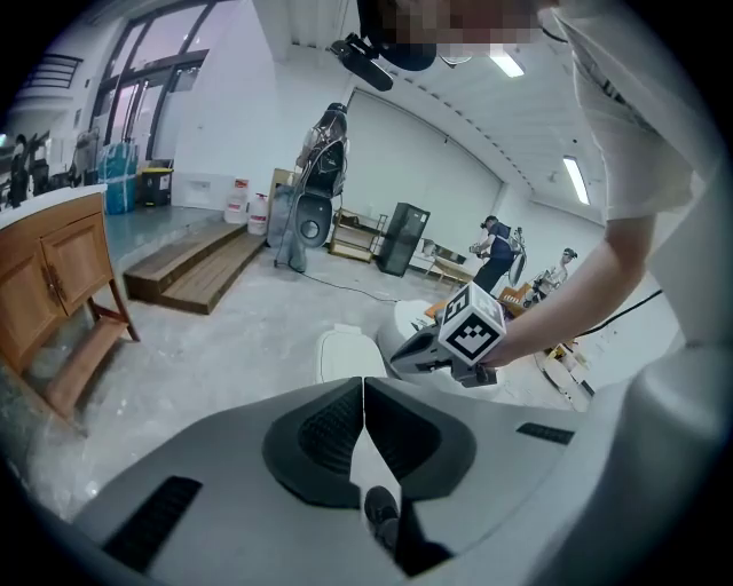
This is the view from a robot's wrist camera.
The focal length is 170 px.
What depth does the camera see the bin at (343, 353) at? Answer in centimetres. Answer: Maybe 51.2 cm.
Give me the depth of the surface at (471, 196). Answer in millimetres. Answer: Approximately 2989 mm.
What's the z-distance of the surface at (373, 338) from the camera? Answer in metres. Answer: 1.263 m or so.
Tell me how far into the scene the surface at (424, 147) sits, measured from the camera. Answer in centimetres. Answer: It's 234.1 cm away.
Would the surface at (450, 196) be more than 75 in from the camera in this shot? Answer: Yes
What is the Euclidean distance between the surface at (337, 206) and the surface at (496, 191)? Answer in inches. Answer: Around 141.0 in, point to point.
